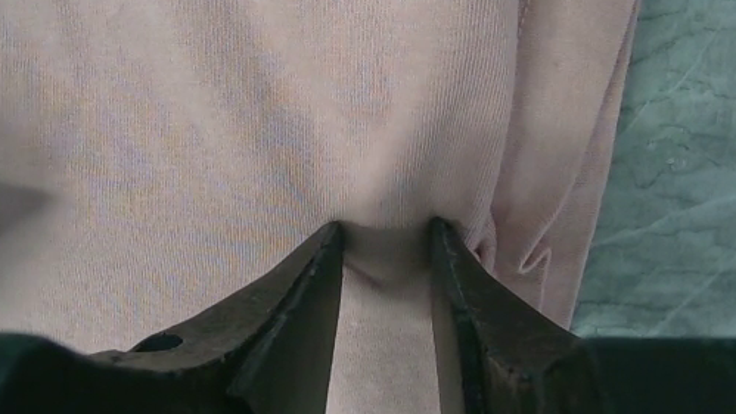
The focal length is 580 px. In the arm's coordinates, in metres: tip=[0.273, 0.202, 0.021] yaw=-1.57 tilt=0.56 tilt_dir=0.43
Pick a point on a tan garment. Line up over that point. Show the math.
Tan garment: at (214, 36)
Going straight down, the gripper lands at: (384, 238)
Error right in the picture ≈ -0.046 m
Error up in the picture ≈ 0.050 m
Picture right, in the arm's axes = (cos(yaw), sin(yaw)) = (cos(-1.57), sin(-1.57)) = (0.001, -1.000)
Picture up, in the arm's axes = (-sin(yaw), cos(yaw)) = (1.000, 0.001)
Move = error right × picture right + error up × picture up = -0.046 × (0.001, -1.000) + 0.050 × (1.000, 0.001) = (0.050, 0.046) m
New position = tip + move = (0.273, 0.202) + (0.050, 0.046) = (0.323, 0.248) m
Length of the move = √(0.050² + 0.046²) = 0.068 m
Lined up already (within 0.02 m)? 0.068 ≥ 0.02, so no
